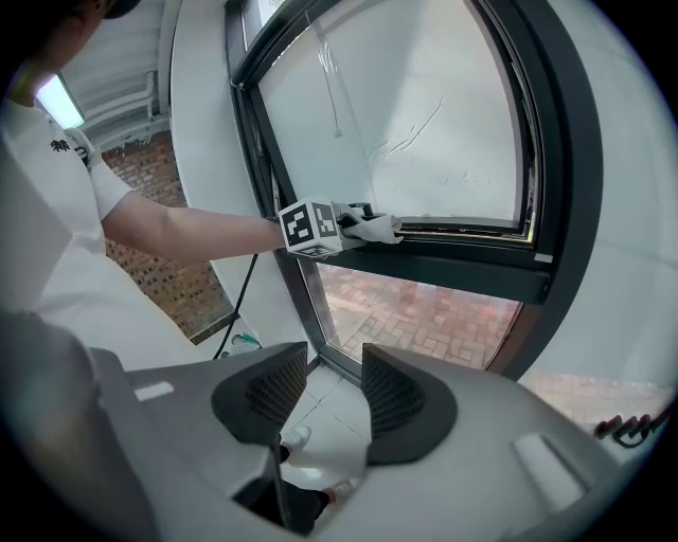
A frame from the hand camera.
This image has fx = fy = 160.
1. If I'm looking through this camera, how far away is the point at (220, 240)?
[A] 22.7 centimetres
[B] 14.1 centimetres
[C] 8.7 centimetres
[A] 22.7 centimetres
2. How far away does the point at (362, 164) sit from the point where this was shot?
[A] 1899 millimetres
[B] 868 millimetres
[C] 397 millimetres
[C] 397 millimetres
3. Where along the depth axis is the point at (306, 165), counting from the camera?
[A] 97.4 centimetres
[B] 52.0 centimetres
[B] 52.0 centimetres
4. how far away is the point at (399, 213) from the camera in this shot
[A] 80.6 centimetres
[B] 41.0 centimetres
[B] 41.0 centimetres
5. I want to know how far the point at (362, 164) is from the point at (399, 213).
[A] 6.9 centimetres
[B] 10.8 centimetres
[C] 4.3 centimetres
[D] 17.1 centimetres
[D] 17.1 centimetres
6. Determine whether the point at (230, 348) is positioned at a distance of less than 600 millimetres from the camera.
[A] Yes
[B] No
[B] No
